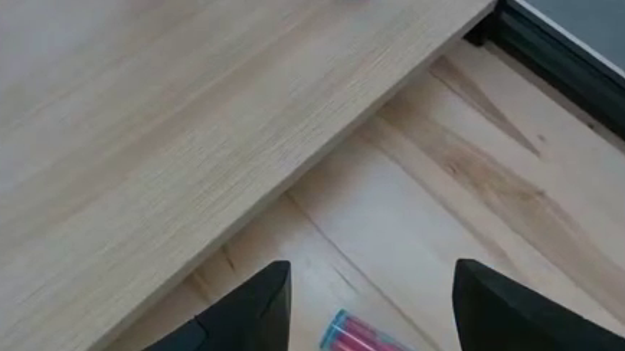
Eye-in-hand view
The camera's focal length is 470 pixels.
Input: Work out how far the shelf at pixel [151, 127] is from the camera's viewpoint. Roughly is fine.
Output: 238 millimeters
